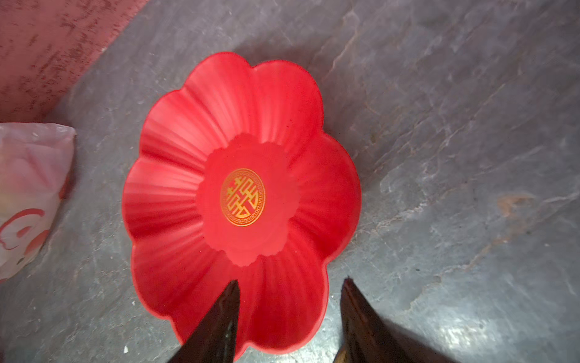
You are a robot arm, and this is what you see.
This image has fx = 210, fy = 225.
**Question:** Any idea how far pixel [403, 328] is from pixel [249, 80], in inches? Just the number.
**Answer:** 9.2

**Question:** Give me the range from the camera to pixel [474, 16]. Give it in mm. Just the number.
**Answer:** 160

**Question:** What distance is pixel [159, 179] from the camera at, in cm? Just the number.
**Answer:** 24.5

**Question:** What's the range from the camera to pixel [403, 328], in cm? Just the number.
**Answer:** 16.6

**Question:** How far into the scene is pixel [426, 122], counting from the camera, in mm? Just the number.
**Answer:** 169

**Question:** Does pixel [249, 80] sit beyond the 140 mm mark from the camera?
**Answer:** Yes

